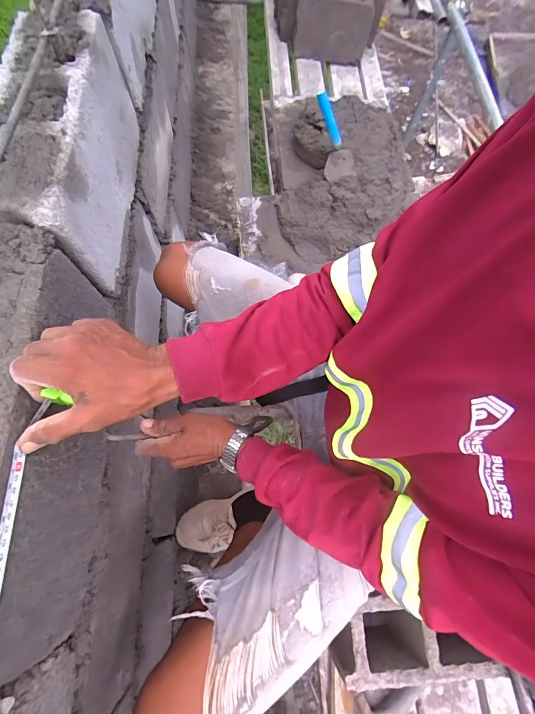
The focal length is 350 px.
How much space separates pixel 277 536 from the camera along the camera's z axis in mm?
503

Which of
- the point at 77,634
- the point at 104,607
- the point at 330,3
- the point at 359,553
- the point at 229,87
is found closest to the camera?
the point at 359,553

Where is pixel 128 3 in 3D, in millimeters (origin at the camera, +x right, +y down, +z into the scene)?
(-283, -717, 708)

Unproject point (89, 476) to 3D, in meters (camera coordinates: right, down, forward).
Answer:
(-0.221, 0.148, 0.431)

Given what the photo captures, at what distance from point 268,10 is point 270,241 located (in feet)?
5.286

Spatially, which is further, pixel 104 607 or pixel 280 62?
pixel 280 62

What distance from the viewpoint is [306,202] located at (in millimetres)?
1067

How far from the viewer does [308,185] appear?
3.663 feet

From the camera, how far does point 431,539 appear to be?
0.278 m

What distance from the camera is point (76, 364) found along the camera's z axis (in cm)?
29.6

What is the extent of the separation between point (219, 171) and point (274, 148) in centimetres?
22.8

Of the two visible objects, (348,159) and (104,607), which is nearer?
(104,607)

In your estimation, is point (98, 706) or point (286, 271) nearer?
point (98, 706)

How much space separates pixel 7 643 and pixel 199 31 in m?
2.397

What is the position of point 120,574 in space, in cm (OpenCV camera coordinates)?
(-21.7, 32.2, 51.6)

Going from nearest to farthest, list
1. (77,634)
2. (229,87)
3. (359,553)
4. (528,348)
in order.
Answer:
(528,348), (359,553), (77,634), (229,87)

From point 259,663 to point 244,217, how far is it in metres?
1.082

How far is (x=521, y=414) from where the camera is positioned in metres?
0.196

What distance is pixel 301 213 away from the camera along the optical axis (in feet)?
3.495

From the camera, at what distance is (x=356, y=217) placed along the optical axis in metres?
1.037

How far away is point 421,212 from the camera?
30.0cm

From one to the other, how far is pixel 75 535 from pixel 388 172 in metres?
1.315

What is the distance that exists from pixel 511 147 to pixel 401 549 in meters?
0.320
